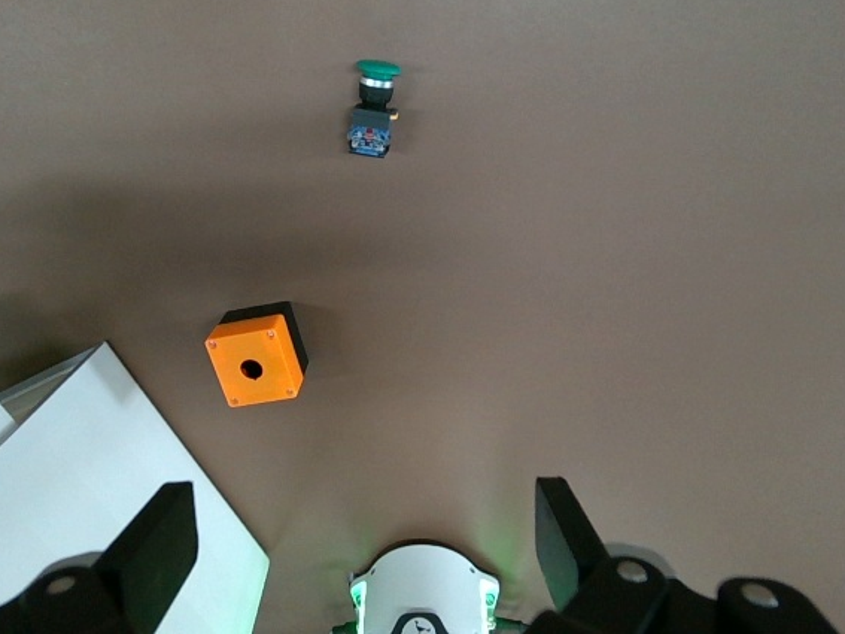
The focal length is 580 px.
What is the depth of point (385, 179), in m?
0.544
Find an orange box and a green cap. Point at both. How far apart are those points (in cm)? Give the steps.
Orange box: pixel (257, 349), depth ≈ 54.9 cm
Green cap: pixel (373, 67), depth ≈ 48.2 cm
Gap across the image ≈ 26.9 cm
Depth gap = 54.9 − 48.2 = 6.7 cm
Straight-line distance = √(gap across the image² + depth gap²) = √(26.9² + 6.7²) = 27.7 cm
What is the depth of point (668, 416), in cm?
63.3
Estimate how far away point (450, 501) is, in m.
0.692
